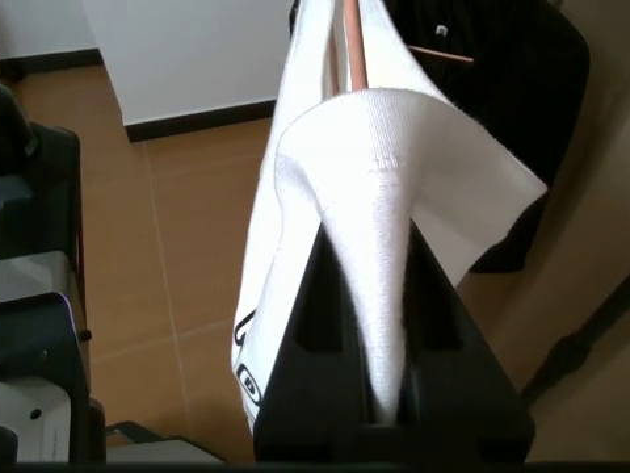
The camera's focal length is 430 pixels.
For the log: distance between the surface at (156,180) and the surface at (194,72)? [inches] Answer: 17.3 in
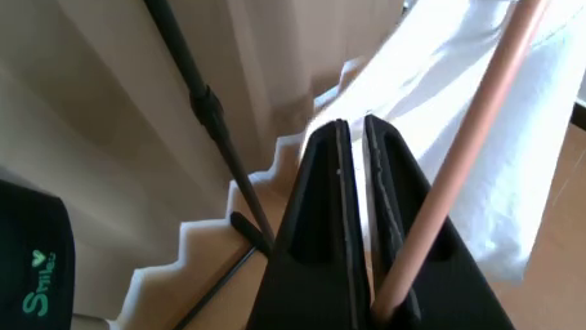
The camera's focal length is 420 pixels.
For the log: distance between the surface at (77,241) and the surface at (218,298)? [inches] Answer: 18.4 in
